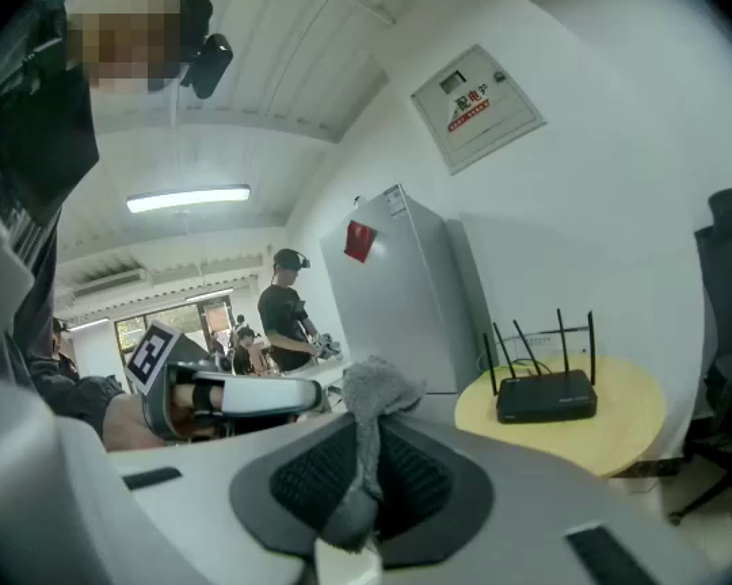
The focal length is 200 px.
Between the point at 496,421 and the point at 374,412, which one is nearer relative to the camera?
the point at 374,412

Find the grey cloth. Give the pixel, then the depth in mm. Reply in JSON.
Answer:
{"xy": [374, 387], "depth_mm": 99}

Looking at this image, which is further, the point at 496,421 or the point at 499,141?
the point at 499,141

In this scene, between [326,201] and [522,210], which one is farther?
[326,201]

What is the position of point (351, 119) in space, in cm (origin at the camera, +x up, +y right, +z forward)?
(182.3, -15.7, 183.2)

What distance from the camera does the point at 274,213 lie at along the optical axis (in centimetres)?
318.0

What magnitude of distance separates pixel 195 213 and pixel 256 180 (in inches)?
41.33

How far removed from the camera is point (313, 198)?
2.535m

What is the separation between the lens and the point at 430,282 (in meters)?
0.747

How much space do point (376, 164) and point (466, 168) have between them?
100.5cm

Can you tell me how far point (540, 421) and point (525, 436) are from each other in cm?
5.9

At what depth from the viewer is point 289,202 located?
9.923 ft

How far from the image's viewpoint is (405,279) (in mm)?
809

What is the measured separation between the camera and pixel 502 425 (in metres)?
0.402

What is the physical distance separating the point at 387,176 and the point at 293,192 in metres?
1.847

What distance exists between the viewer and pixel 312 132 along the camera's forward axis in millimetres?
1839

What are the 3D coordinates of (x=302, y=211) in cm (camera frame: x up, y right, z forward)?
(116.6, -90.3, 281.3)

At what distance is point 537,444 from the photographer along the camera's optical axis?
0.958ft
